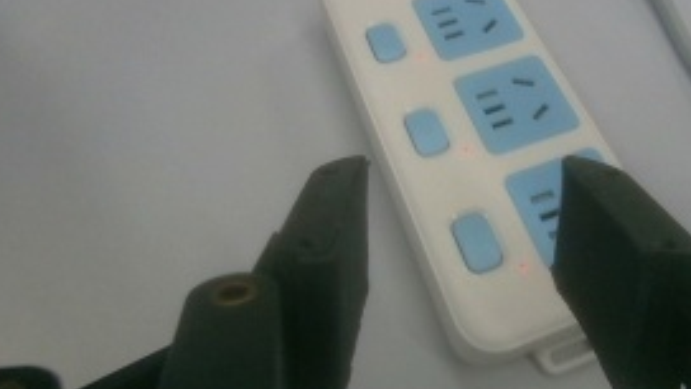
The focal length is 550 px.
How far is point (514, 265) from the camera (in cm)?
16.4
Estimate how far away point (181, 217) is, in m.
0.203
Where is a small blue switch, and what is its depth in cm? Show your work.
Position in the image: (473, 235)
Edge pixels: (465, 215), (489, 271)
Size in pixels = sqrt((489 - 465)^2 + (271 - 215)^2) = 61 px
Real size ≈ 1.9 cm
Depth = focal length * real size / size in pixels = 550 * 1.9 / 61 = 17.1 cm
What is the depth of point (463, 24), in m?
0.210
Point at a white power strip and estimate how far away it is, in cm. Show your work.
Position in the image: (473, 118)
Edge pixels: (392, 188), (585, 111)
Size in pixels = sqrt((585 - 392)^2 + (188 - 111)^2) = 208 px
Real size ≈ 7.2 cm
Depth = focal length * real size / size in pixels = 550 * 7.2 / 208 = 19.0 cm
